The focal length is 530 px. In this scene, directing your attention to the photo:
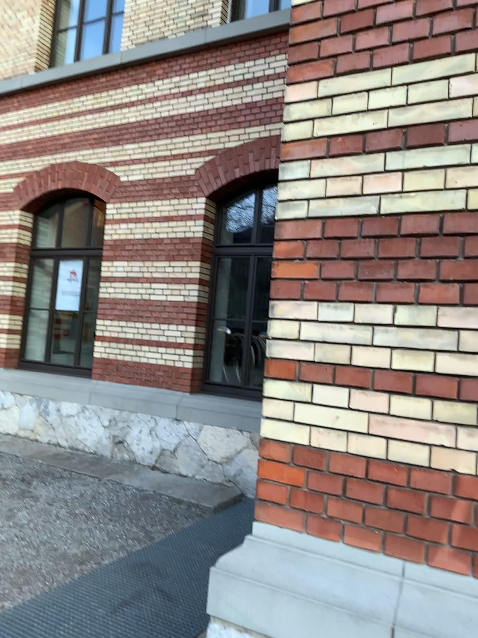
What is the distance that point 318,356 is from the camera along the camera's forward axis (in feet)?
5.81

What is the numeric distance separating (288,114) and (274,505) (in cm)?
138

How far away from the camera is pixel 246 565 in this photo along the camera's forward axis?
1.75 metres

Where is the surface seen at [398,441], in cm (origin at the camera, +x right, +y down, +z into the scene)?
(49, 40, 162)

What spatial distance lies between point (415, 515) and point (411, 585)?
0.20m

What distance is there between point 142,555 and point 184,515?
2.55 feet

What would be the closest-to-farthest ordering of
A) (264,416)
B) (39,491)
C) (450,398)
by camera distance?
1. (450,398)
2. (264,416)
3. (39,491)

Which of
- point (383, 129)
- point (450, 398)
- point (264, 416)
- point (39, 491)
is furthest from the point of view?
point (39, 491)

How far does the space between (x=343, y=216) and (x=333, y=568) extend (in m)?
1.13

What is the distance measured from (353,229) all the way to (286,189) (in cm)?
29

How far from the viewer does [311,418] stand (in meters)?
1.76

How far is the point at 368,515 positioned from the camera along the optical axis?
1.65 meters

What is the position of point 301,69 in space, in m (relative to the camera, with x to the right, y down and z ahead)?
(0.23, -0.87, 1.89)

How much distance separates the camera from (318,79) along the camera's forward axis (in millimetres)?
1854

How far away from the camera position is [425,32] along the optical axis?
1.70 m

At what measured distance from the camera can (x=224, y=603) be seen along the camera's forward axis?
1.71m

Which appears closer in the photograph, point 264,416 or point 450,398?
point 450,398

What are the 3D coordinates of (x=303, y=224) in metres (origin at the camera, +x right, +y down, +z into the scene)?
(0.23, -0.31, 1.84)

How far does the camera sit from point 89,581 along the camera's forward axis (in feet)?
11.4

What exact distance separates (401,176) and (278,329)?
0.64 metres

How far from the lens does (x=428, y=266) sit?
1628 mm

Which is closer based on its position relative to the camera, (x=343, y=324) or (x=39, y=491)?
(x=343, y=324)

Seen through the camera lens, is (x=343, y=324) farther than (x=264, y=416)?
No
